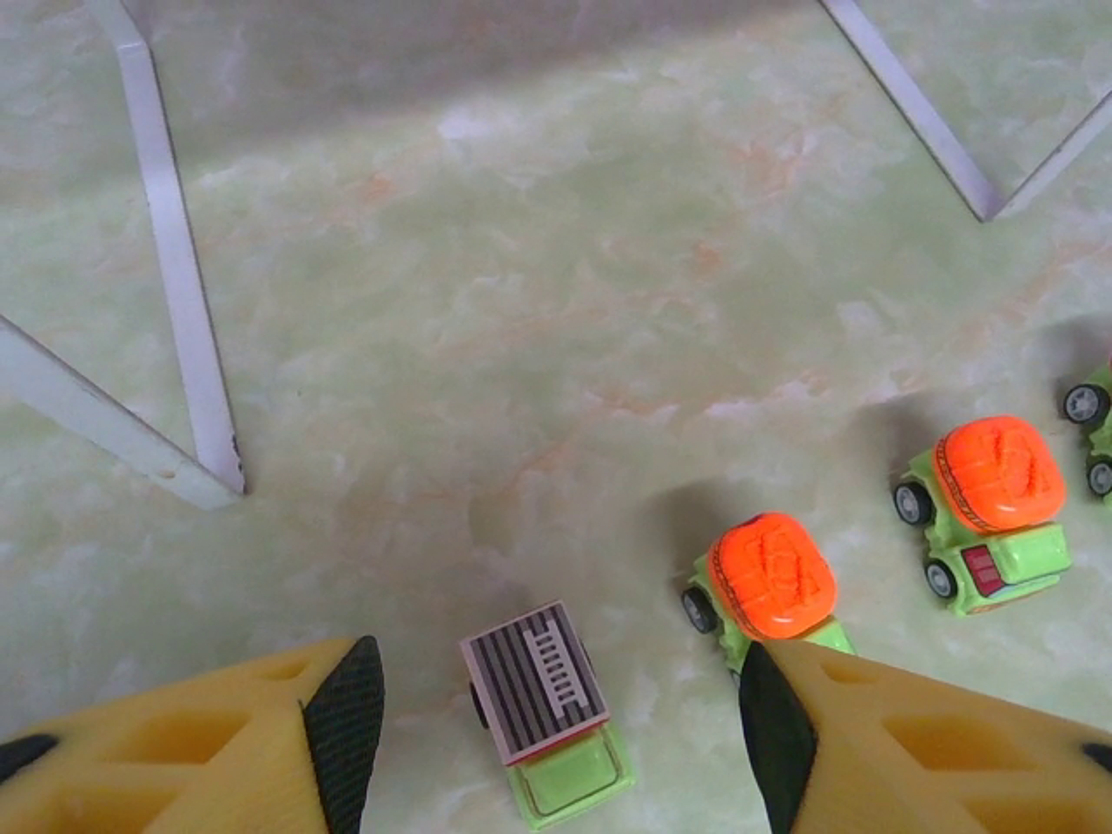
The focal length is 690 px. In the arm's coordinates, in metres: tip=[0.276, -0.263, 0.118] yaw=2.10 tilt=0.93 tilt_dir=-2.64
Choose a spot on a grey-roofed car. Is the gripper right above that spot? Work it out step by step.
Grey-roofed car: at (542, 704)
Going straight down, the gripper lands at: (553, 665)
Offset right in the image ~ -0.001 m
Offset up in the image ~ -0.008 m
Image right, in the arm's axes = (cos(yaw), sin(yaw)) = (cos(2.10), sin(2.10)) = (-0.505, 0.863)
Image up, in the arm's axes = (-sin(yaw), cos(yaw)) = (-0.863, -0.505)
Move = offset right * image right + offset up * image up = -0.001 * (-0.505, 0.863) + (-0.008) * (-0.863, -0.505) = (0.007, 0.003) m
New position = tip + move = (0.276, -0.263) + (0.007, 0.003) = (0.283, -0.260) m
Length of the move = sqrt(0.007**2 + 0.003**2) = 0.008 m
Lined up (within 0.02 m)? 0.008 < 0.02, so yes
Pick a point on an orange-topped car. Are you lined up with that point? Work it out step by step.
Orange-topped car: at (768, 582)
Going straight down, the gripper lands at: (553, 665)
Offset right in the image ~ 0.052 m
Offset up in the image ~ 0.019 m
Image right, in the arm's axes = (cos(yaw), sin(yaw)) = (cos(2.10), sin(2.10)) = (-0.505, 0.863)
Image up, in the arm's axes = (-sin(yaw), cos(yaw)) = (-0.863, -0.505)
Move = offset right * image right + offset up * image up = 0.052 * (-0.505, 0.863) + 0.019 * (-0.863, -0.505) = (-0.043, 0.035) m
New position = tip + move = (0.276, -0.263) + (-0.043, 0.035) = (0.233, -0.228) m
Length of the move = sqrt((-0.043)**2 + 0.035**2) = 0.055 m
Lined up (within 0.02 m)? 0.055 >= 0.02, so no
